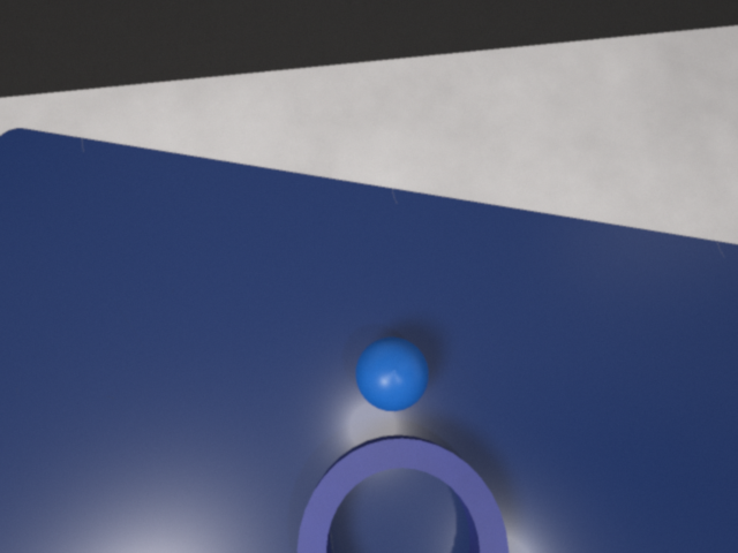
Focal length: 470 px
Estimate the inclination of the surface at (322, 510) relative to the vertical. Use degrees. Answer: 90 deg
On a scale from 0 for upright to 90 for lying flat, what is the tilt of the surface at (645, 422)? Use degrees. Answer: 90 deg
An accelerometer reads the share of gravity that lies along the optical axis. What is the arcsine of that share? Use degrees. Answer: 76 deg
